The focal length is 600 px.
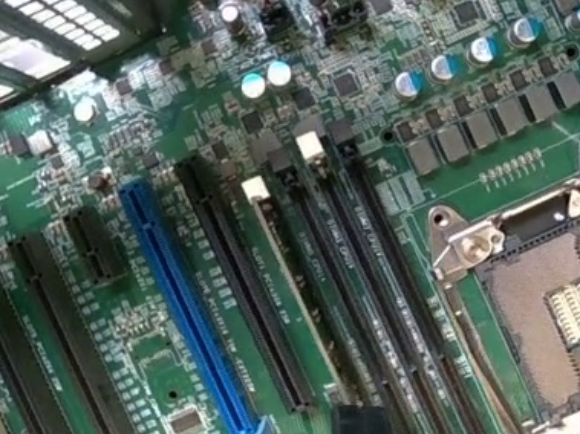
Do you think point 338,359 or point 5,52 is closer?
point 5,52

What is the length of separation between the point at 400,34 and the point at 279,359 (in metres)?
0.115

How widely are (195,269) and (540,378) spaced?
0.396 feet

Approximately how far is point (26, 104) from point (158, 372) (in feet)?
0.333

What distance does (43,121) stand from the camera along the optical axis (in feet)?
0.679

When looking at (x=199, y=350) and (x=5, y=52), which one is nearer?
(x=5, y=52)

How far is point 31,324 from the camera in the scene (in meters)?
0.210

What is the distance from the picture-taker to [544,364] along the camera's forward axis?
196 millimetres

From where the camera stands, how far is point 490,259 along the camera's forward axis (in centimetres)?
19.4

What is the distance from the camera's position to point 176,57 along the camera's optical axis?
0.203 m

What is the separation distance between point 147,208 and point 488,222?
0.109m

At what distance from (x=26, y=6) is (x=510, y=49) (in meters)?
0.145

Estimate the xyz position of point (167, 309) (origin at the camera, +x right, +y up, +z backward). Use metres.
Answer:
(-0.041, -0.031, -0.207)

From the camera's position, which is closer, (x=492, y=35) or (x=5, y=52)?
(x=5, y=52)

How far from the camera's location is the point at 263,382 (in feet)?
0.675

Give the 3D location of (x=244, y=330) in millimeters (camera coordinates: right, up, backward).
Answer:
(-15, -38, -205)

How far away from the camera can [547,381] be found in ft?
0.645

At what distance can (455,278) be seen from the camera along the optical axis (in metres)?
0.198

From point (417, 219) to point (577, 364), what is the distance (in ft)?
0.235

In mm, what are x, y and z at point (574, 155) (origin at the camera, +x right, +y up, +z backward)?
(94, 20, -194)

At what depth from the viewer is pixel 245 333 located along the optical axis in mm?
205
